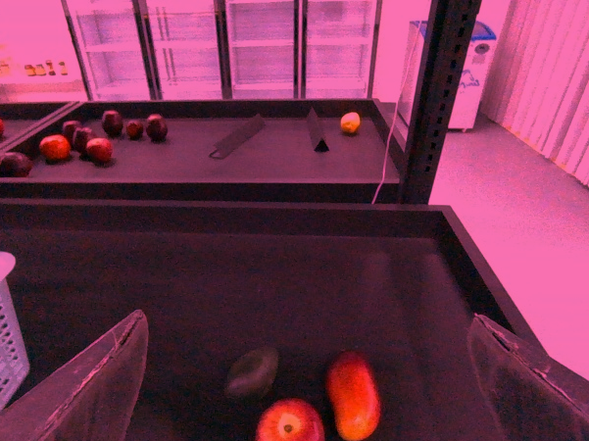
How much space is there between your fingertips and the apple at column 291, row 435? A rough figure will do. 37 centimeters
